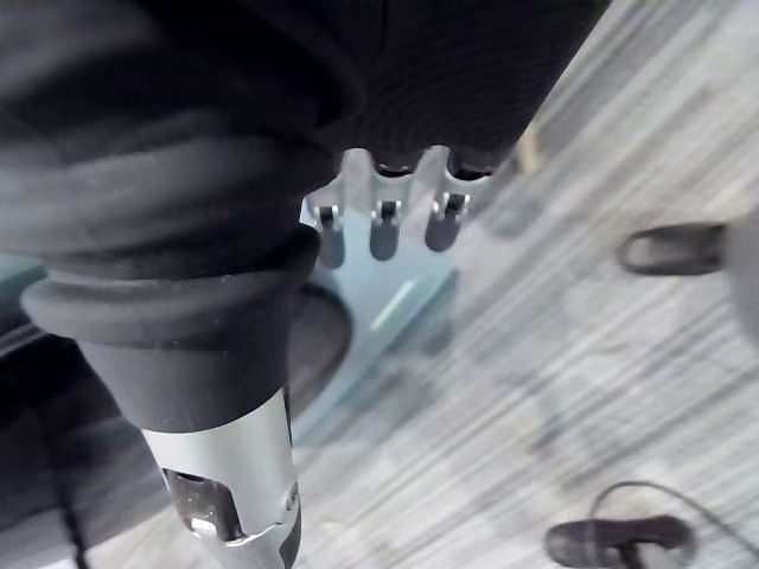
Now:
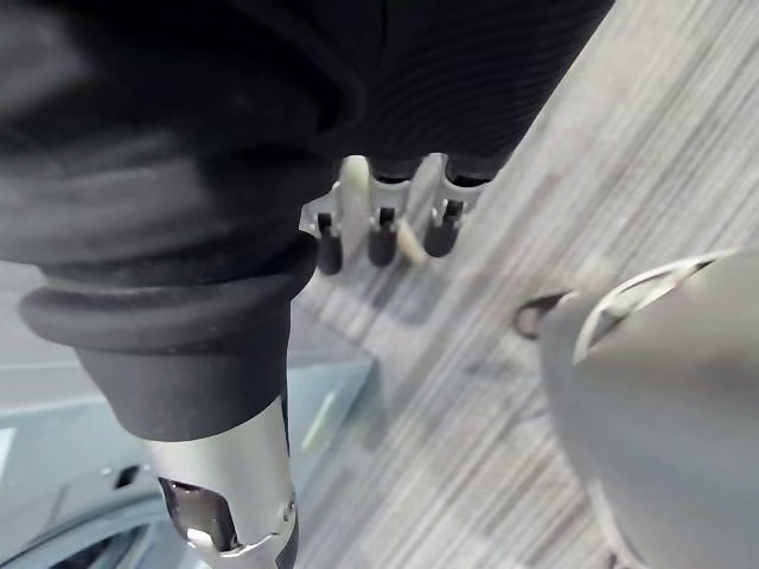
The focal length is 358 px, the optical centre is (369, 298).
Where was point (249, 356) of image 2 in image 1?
on the gripper
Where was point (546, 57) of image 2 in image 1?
on the gripper
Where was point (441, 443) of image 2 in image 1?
[505, 360]
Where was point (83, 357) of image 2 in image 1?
on the gripper
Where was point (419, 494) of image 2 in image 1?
[471, 402]
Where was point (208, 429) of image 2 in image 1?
on the gripper
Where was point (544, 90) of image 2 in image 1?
on the gripper
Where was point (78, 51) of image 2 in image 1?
on the gripper
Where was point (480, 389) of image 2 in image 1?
[561, 314]
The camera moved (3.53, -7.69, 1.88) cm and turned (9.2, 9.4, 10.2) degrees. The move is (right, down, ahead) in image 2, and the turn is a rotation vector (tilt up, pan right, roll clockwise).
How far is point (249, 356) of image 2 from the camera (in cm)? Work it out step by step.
In image 1: it moves with the camera, so can't triangulate
Depth: about 5.9 cm
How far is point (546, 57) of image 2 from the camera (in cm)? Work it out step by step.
In image 1: it moves with the camera, so can't triangulate
Depth: about 6.0 cm
